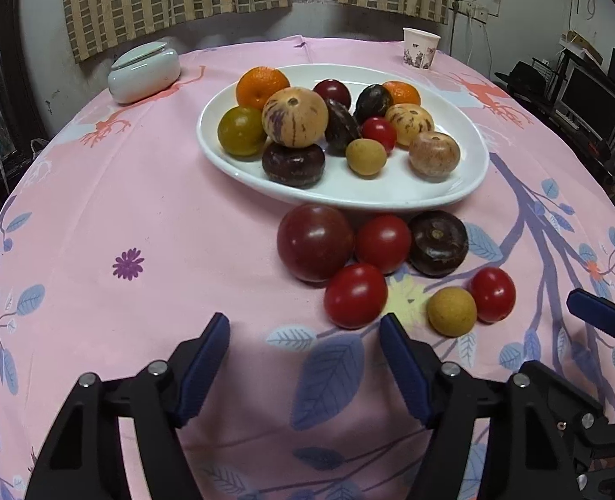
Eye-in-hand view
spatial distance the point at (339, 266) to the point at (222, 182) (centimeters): 11.6
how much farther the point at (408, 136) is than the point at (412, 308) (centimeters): 5.8
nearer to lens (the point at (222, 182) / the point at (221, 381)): point at (221, 381)
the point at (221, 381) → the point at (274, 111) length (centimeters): 14.9
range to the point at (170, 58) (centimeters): 31.3
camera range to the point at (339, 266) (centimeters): 12.6
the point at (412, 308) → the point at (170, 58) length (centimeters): 49.2
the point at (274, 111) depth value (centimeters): 14.0
